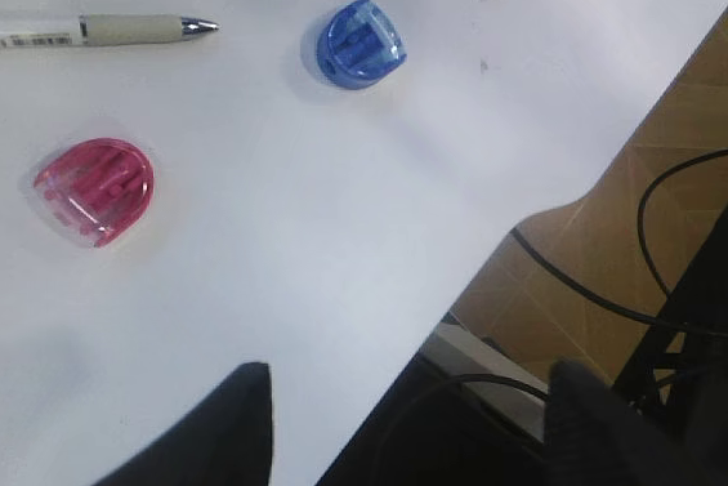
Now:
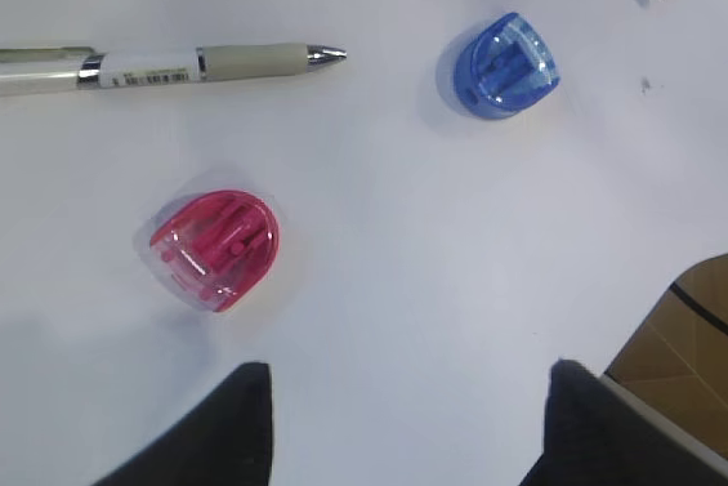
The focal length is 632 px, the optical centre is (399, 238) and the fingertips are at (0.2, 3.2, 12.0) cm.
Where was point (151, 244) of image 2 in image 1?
[34, 185]
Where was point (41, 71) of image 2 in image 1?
out of view
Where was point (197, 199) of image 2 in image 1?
[78, 145]
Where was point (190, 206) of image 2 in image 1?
[71, 152]
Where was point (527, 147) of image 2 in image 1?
[381, 113]
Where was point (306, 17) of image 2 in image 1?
out of view
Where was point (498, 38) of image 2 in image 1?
[352, 18]
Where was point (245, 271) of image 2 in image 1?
[123, 211]
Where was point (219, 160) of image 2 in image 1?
[99, 114]
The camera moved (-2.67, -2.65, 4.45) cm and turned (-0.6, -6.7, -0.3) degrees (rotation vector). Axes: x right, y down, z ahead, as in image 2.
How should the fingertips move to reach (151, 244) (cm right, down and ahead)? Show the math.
In image 1: (34, 185)
Lens distortion: small
Without the rotation = (34, 185) rotated by (0.6, 6.7, 0.3) degrees = (127, 180)
Shift in y = 180 - 244 = -64 px
Pixels from centre = 180 - 238 = -58 px
Depth = (focal length * move down - pixels from centre * move ahead) / shift = (632 * (-2.65) - (-58) * 4.45) / (-64) = (-1674.8 - (-258.1)) / (-64) = -1416.7 / (-64) = 22.1 cm
Right of the camera = (x - centre x) * depth / focal length = (151 - 399) * 22.1 / 632 = -8.7 cm
Down from the camera = (y - centre y) * depth / focal length = (244 - 238) * 22.1 / 632 = 0.2 cm
From the fingertips = (right, down, depth) - fingertips = (-8.7, 0.2, 22.1) - (0.2, 3.2, 12.0) = (-8.9, -3.0, 10.1) cm
Would closing now pinch that exact spot? no
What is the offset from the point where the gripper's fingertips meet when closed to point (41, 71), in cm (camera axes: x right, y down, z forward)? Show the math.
In image 1: out of view, so can't triangulate
Depth ≈ 21.5 cm
Right of the camera ≈ -12.0 cm
Down from the camera ≈ -5.6 cm
From the fingertips = (right, down, depth) - fingertips = (-12.0, -5.6, 21.5) - (0.2, 3.2, 12.0) = (-12.2, -8.8, 9.5) cm
Would closing now pinch that exact spot? no
